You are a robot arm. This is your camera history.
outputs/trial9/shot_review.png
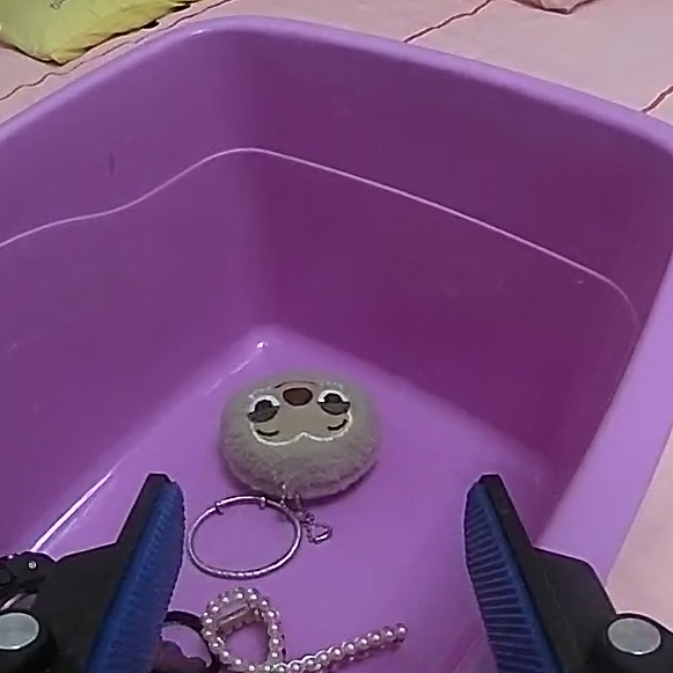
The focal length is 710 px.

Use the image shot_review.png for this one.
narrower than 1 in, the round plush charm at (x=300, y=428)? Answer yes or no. no
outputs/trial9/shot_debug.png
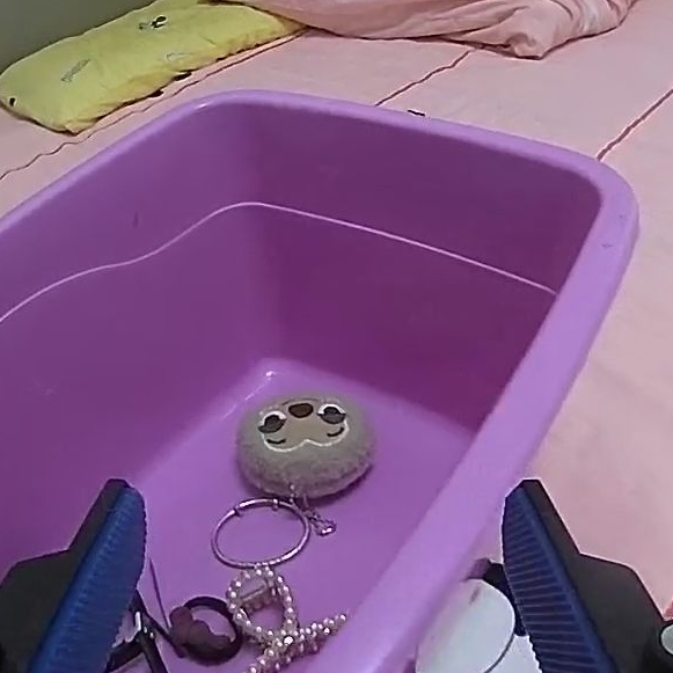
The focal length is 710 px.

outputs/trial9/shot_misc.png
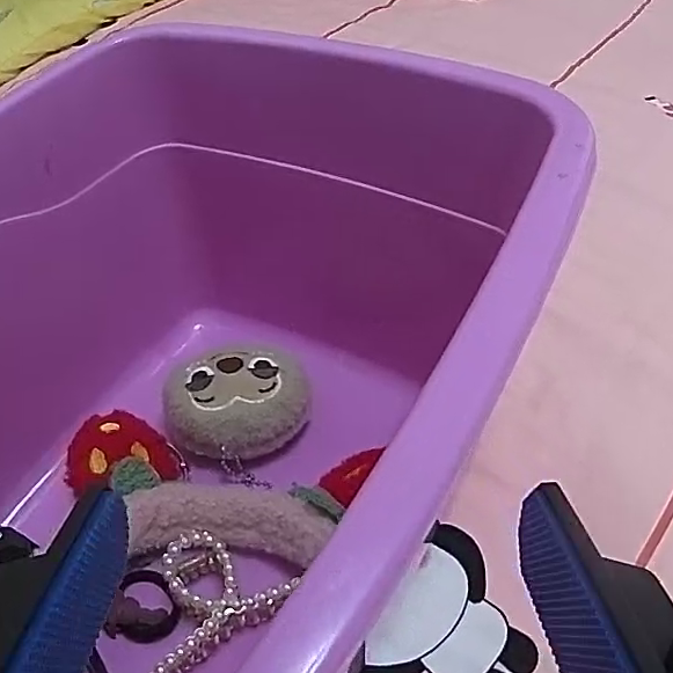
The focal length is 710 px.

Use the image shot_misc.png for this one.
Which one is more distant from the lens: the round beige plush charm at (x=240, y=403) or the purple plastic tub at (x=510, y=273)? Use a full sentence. In terms of distance to the camera, between the round beige plush charm at (x=240, y=403) and the purple plastic tub at (x=510, y=273) the larger belongs to the round beige plush charm.
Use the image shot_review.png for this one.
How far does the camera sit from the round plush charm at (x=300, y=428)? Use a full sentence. The distance from the camera to the round plush charm at (x=300, y=428) is 12.9 in.
